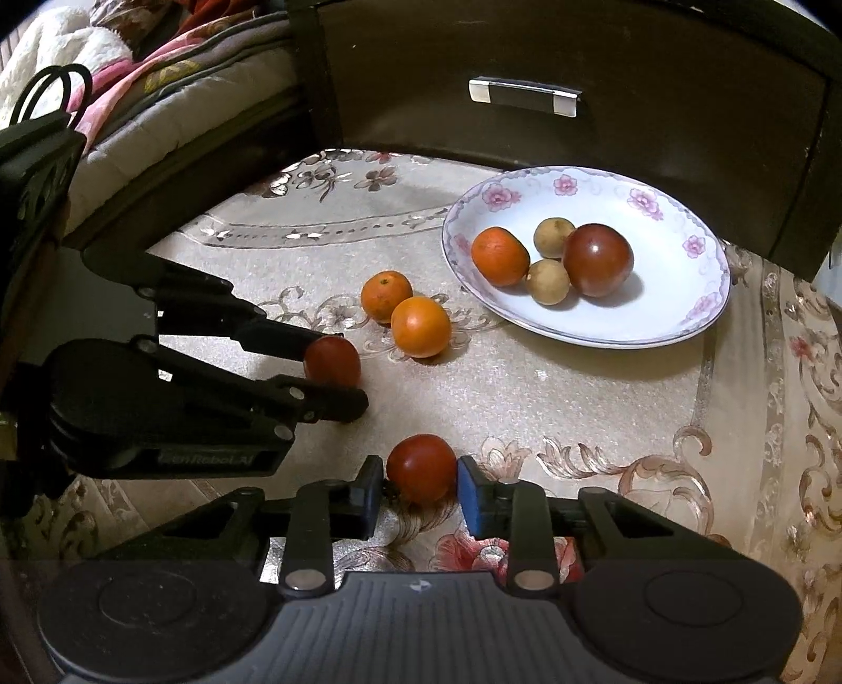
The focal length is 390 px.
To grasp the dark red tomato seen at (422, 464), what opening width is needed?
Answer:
1.0 in
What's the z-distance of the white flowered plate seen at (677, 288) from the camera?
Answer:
8.0 in
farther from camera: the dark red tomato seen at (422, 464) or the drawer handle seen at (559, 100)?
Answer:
The drawer handle
